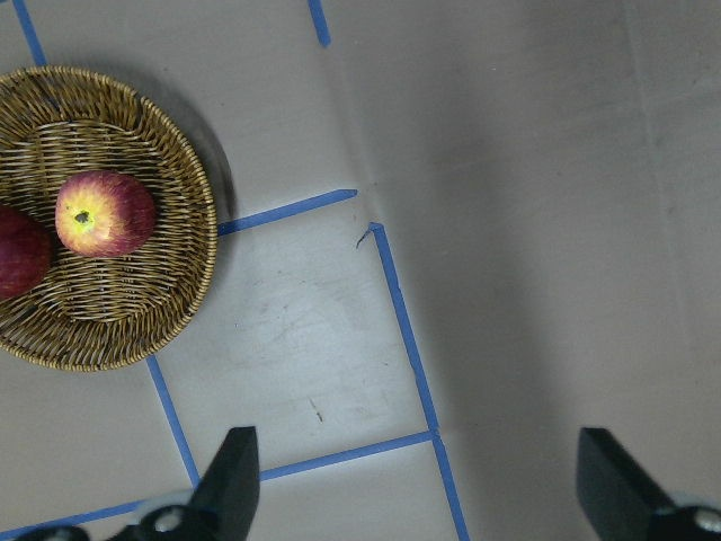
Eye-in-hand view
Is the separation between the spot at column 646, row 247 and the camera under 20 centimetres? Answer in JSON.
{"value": false}
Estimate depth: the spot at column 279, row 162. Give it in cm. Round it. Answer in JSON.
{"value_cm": 44}
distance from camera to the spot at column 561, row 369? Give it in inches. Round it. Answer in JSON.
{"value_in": 18}
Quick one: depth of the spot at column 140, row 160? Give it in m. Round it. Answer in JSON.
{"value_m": 0.44}
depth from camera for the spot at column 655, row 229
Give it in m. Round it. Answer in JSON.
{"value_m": 0.44}
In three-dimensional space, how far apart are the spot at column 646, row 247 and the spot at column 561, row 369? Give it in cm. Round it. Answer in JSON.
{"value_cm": 13}
